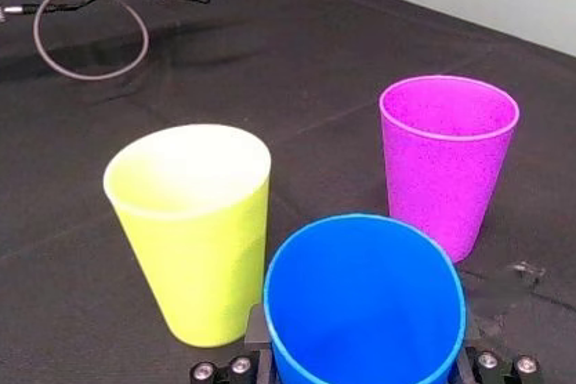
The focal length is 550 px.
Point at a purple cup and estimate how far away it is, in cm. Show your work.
Position in the image: (452, 159)
Edge pixels: (383, 142), (496, 181)
Size in the image = sqrt((496 - 383)^2 + (181 - 142)^2) = 120 px
Physical size: about 5.4 cm
Depth = focal length * physical size / size in the image = 550 * 5.4 / 120 = 24.8 cm
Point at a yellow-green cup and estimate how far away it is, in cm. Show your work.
Position in the image: (185, 189)
Edge pixels: (176, 337), (190, 127)
Size in the image = sqrt((190 - 176)^2 + (337 - 127)^2) = 210 px
Physical size: about 9.2 cm
Depth = focal length * physical size / size in the image = 550 * 9.2 / 210 = 24.1 cm
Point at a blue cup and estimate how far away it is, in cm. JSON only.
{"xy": [363, 294], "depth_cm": 18.6}
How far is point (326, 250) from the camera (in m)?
0.18
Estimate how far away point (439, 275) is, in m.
0.17
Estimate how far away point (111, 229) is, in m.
0.30
